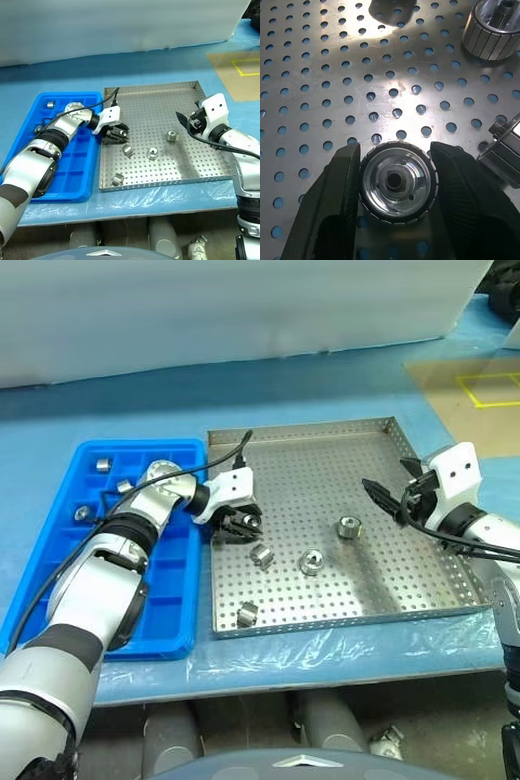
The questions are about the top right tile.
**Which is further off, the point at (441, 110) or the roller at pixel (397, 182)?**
point at (441, 110)

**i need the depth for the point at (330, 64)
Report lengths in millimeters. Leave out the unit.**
151

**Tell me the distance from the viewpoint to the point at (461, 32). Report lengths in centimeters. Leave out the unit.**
15.9

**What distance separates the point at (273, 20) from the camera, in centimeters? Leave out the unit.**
17.6

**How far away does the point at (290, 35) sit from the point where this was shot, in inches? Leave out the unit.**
6.5

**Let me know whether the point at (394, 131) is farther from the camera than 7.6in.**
no

